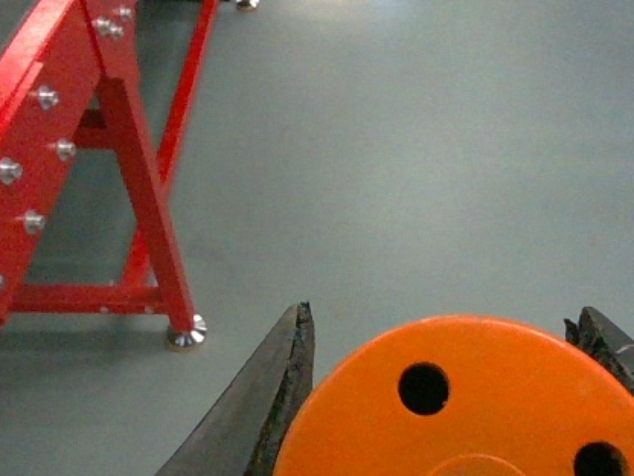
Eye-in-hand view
The estimated depth of the orange cap @ 480,455 from the camera is 6.6 cm.
In this image, the depth of the spot at 608,434 is roughly 6.6 cm.
The depth of the spot at 176,254 is 108.4 cm.
The spot at 58,38 sits 54.6 cm from the camera.
The segment joining the orange cap @ 480,455 and the spot at 176,254 has a length of 105.1 cm.
